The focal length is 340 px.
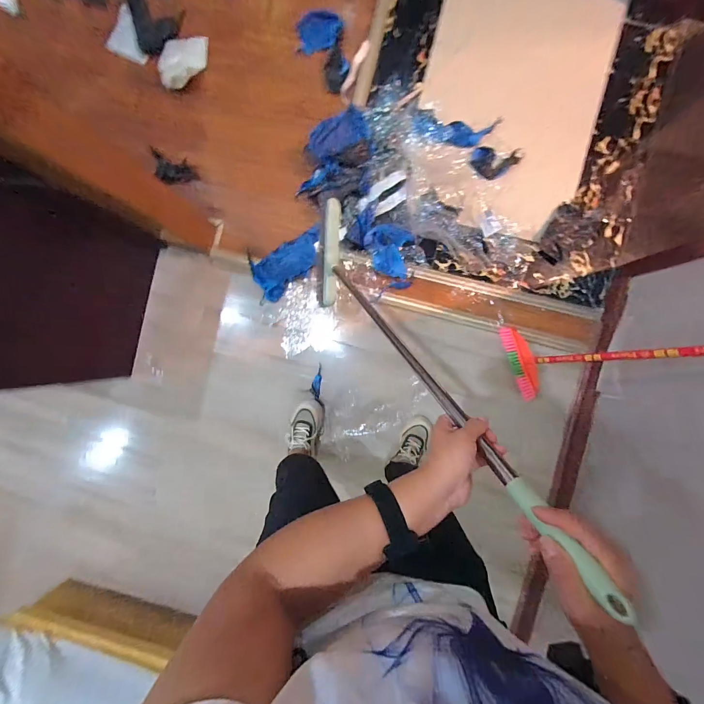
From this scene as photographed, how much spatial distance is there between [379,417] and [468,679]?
38.40 inches

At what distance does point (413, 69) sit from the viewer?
117.5 cm

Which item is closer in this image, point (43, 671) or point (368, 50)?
point (43, 671)

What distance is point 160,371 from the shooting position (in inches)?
48.04

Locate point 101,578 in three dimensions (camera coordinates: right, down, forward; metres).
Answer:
(-0.840, 0.759, 1.141)

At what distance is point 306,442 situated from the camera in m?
1.068

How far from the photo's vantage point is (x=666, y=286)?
0.891 meters

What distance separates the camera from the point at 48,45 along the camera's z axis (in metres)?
1.143

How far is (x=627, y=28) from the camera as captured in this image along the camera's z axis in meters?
1.125

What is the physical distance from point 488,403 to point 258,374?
2.673ft

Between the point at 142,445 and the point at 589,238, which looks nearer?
the point at 589,238

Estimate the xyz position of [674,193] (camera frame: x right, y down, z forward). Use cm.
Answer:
(120.1, -58.9, 126.9)

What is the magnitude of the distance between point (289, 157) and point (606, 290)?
3.845ft

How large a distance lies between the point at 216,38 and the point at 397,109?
73.0 centimetres

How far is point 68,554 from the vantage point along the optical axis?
1.435 meters

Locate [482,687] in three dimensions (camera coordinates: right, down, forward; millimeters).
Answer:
(73, 189, 192)

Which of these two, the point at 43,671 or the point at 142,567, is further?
the point at 142,567

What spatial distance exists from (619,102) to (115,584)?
230.5 centimetres

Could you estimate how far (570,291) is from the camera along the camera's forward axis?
114.0 cm

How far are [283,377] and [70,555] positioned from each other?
4.065ft

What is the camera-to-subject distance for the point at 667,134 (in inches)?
49.19
